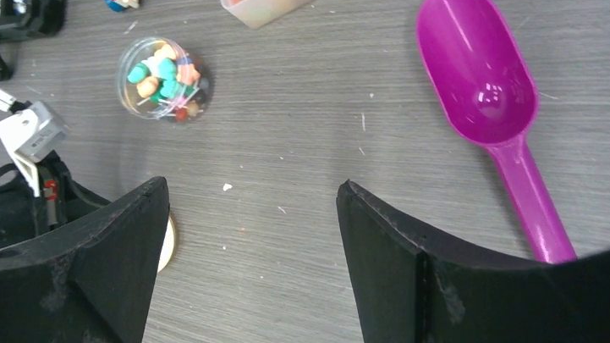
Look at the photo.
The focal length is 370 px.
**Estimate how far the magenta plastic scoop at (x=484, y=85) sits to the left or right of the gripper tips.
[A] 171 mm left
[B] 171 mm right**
B

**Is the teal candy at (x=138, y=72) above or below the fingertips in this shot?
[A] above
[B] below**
A

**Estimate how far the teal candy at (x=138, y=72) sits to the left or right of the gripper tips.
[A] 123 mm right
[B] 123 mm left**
B

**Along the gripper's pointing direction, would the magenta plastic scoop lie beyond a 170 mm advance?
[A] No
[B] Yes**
A

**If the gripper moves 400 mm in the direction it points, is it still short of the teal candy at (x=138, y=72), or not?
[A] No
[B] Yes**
A

